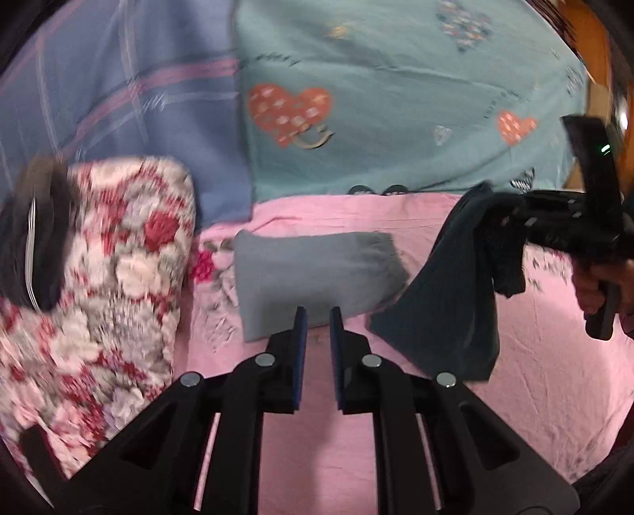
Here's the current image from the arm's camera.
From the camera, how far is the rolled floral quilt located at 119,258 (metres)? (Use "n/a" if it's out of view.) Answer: It's roughly 0.243 meters from the lens.
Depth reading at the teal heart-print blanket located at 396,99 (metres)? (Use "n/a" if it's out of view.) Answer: Roughly 0.391 meters.
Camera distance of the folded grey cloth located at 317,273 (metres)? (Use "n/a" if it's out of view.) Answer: Maybe 0.365 meters.
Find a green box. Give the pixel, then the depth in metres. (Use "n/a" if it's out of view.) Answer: n/a
